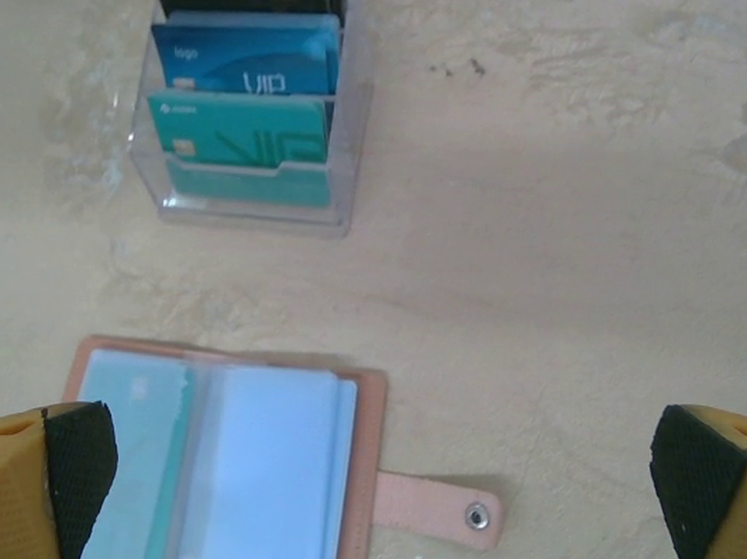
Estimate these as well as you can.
How far to go forward till I'm level with the teal credit card located at 243,135? A rough figure will do. Answer: 8 inches
pointing line of jaws within 1 inch of the teal credit card located at 243,135
Write 1 for yes and 0 for no. Answer: 0
Should the hand be moved left or right to match up with the blue credit card located at 252,62? Answer: Left
how far forward along the approach axis is the blue credit card located at 252,62 relative to the finger tips
A rough figure will do. Answer: 8 inches
Up or down in the image to point at the blue credit card located at 252,62? Answer: Up
